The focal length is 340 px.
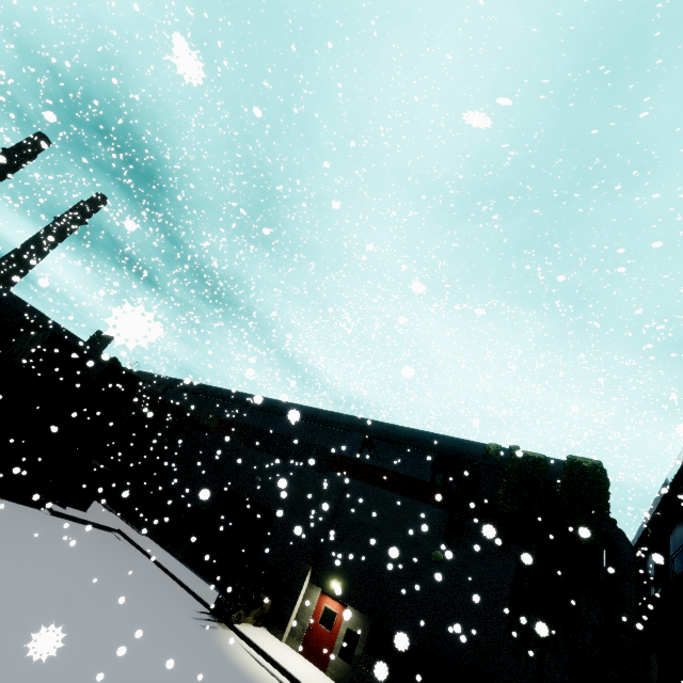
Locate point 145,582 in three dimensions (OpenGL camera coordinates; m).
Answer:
(-8.53, -10.49, -14.88)

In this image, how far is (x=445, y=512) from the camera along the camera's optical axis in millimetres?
15484

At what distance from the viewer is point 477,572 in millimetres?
13641

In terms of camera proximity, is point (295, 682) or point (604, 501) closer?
point (295, 682)

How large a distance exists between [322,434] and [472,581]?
1060 cm

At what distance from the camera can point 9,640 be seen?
7.46 meters

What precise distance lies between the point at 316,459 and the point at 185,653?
1071 cm

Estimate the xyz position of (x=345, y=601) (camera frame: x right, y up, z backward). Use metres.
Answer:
(0.16, -11.43, -15.02)

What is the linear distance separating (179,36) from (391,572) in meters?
17.9

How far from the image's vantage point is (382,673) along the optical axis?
12.6 feet

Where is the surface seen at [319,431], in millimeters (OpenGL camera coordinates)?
(-1374, -5665, -21453)

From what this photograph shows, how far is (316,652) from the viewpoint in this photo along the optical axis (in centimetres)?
1434

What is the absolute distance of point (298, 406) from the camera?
2334 centimetres

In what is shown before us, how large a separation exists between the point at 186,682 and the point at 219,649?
3.33 m

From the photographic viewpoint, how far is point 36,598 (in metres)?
9.59

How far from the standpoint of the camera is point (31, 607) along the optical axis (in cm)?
903

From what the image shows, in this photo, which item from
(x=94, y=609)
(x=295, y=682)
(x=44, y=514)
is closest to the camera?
(x=94, y=609)

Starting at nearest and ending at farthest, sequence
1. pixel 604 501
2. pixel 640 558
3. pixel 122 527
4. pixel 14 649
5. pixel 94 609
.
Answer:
pixel 14 649 < pixel 94 609 < pixel 604 501 < pixel 122 527 < pixel 640 558

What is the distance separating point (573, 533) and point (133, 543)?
71.2 ft

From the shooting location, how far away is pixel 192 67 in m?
1.82

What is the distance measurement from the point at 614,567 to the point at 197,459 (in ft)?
77.1

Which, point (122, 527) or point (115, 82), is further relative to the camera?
point (122, 527)

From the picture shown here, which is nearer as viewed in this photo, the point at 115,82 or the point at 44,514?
the point at 115,82
